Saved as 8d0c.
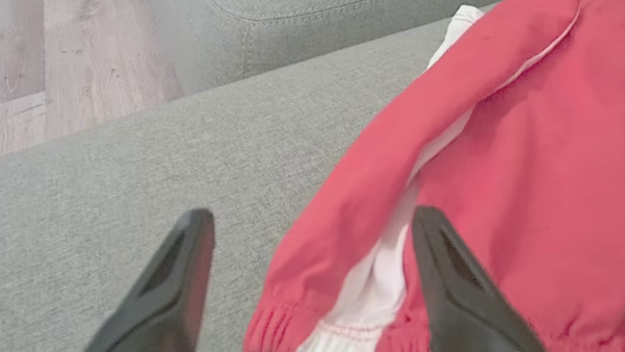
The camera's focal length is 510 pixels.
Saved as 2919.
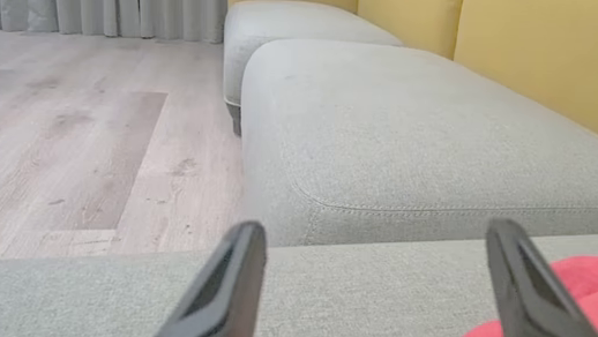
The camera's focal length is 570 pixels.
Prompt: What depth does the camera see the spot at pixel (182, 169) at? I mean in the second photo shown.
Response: ~154.3 cm

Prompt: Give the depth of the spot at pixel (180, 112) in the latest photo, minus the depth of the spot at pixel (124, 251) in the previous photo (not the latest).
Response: 184.5 cm

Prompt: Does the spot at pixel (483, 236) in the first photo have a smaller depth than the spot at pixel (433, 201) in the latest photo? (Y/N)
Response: Y

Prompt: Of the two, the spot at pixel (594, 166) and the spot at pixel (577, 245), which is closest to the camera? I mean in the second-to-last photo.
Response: the spot at pixel (577, 245)

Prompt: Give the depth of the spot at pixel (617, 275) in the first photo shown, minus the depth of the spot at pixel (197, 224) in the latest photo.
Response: -111.7 cm

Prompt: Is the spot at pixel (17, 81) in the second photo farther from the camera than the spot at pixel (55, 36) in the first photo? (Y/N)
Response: Y

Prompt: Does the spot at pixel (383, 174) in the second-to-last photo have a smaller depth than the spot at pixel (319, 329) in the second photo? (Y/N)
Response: Y

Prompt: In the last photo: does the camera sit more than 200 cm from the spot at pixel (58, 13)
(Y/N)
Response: Y

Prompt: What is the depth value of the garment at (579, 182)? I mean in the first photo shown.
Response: ~16.6 cm

